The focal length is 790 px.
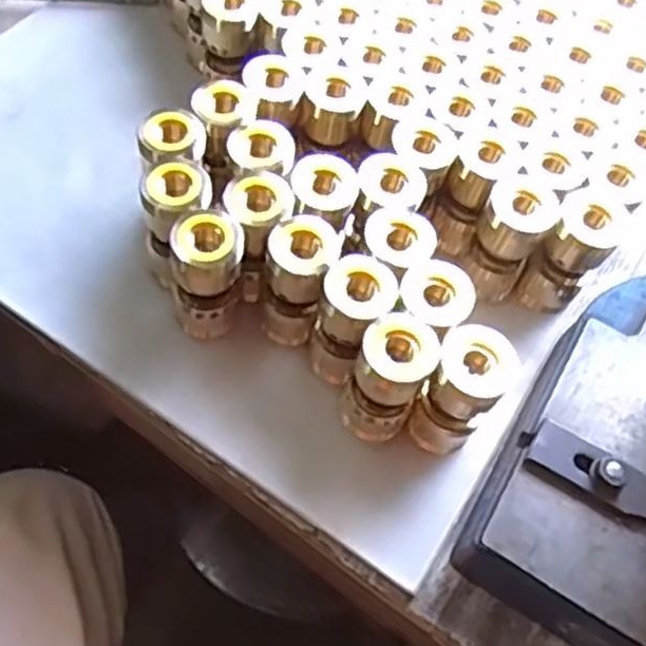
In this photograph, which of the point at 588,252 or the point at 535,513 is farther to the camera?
the point at 588,252

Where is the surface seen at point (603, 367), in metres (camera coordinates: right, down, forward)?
(0.171, 0.027, 0.491)

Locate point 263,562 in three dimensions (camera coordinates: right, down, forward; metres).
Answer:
(-0.088, 0.347, 1.171)

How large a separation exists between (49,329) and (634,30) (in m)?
0.47

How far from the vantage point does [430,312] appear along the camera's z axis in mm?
449

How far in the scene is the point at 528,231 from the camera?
1.620 ft

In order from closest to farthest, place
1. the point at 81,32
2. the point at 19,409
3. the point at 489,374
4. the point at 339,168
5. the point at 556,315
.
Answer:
the point at 489,374 → the point at 339,168 → the point at 556,315 → the point at 81,32 → the point at 19,409

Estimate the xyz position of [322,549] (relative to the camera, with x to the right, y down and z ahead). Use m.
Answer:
(-0.001, 0.132, 0.470)

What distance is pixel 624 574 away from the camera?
1.409ft

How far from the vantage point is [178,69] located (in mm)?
651

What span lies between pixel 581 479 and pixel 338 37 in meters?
0.33

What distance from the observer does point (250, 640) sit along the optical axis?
3.816 feet

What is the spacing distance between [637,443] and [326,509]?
184 mm

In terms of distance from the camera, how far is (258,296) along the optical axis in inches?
20.76

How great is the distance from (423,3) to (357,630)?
82.8cm

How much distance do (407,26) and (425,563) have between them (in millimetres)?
365

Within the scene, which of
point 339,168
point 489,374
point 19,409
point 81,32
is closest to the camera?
point 489,374

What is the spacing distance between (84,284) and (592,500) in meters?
0.34

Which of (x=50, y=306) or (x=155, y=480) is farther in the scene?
(x=155, y=480)

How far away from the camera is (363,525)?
47.4 cm

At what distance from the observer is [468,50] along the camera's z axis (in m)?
0.56

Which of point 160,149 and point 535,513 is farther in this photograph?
point 160,149

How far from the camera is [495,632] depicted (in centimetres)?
45.4
